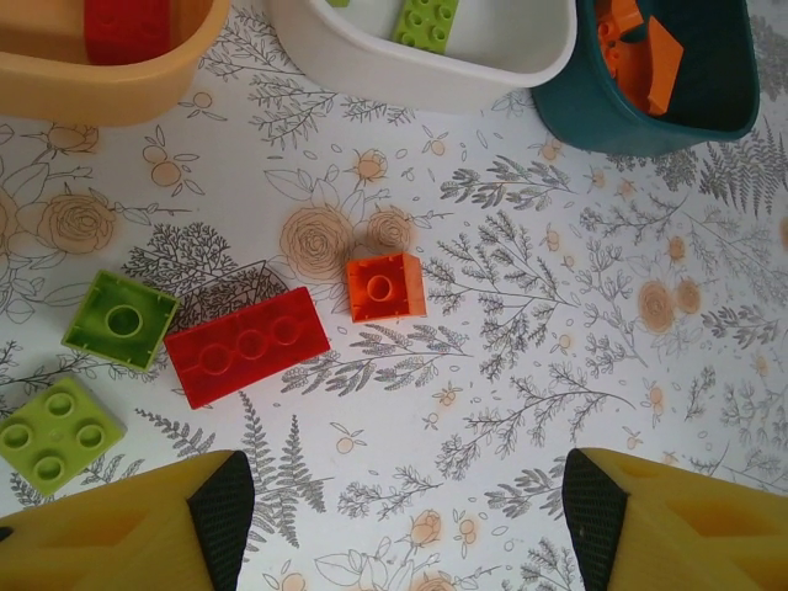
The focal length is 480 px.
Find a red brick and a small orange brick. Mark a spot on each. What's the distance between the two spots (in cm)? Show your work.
Red brick: pixel (248, 349), depth ≈ 20.7 cm
Small orange brick: pixel (384, 287), depth ≈ 24.1 cm
Gap in the image plane ≈ 6.4 cm
Depth gap = 24.1 - 20.7 = 3.4 cm
Distance = √(gap in the image plane² + depth gap²) = √(6.4² + 3.4²) = 7.2 cm
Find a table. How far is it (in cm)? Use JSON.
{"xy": [554, 371], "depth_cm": 30.7}
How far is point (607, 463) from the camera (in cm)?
8.1
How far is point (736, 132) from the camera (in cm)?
31.4
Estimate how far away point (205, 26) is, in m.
0.171
